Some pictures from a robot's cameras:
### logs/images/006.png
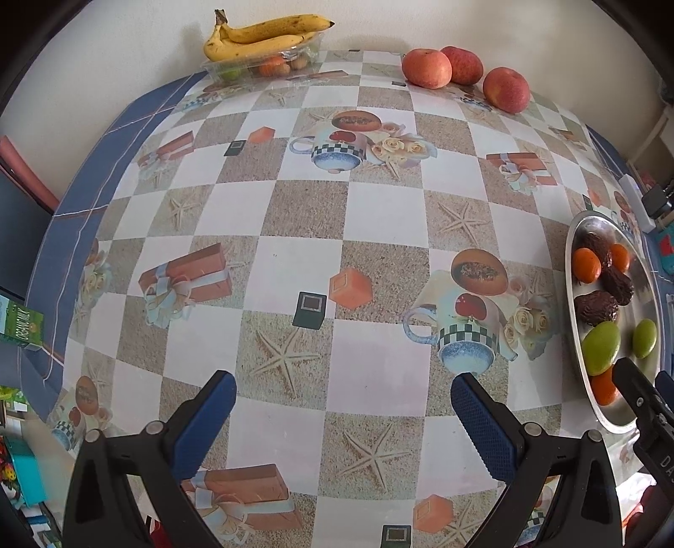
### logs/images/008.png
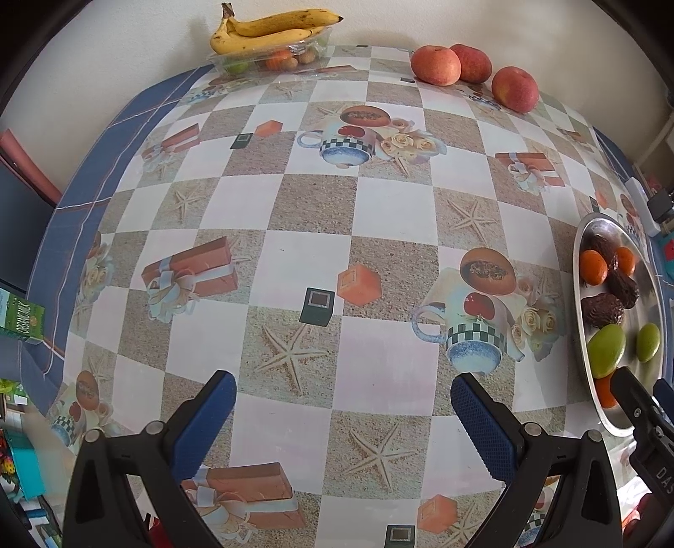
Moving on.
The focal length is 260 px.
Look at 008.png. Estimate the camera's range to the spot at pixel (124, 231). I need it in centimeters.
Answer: around 20.4 centimeters
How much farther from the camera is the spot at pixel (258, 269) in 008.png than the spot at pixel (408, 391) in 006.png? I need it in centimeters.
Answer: 2.5 centimeters
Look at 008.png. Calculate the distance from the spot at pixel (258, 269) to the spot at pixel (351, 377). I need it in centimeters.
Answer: around 10.2 centimeters
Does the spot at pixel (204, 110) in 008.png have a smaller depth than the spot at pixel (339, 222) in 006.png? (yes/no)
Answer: no
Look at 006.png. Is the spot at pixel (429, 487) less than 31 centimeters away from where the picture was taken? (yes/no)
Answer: yes
